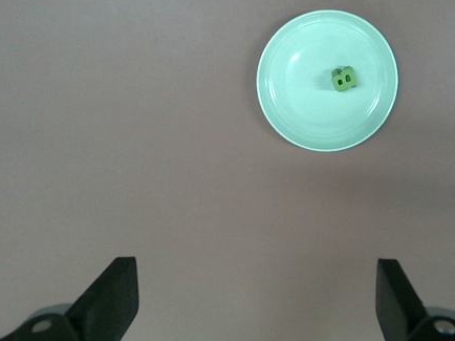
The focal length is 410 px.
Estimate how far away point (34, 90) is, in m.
0.609
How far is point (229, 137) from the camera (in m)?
0.619
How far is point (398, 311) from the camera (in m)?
0.118
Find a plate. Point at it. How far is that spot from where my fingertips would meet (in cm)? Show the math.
Where the fingertips would meet: pixel (256, 282), depth ≈ 16.4 cm
Plate: pixel (319, 118), depth ≈ 60.9 cm
Forward = object depth − fingertip depth = 60.9 − 16.4 = 44.5 cm
Right of the fingertips ≈ 6.6 cm
Down from the fingertips ≈ -7.8 cm
Total distance = √(forward² + right² + down²) = √(44.5² + 6.6² + (-7.8)²) = 45.7 cm
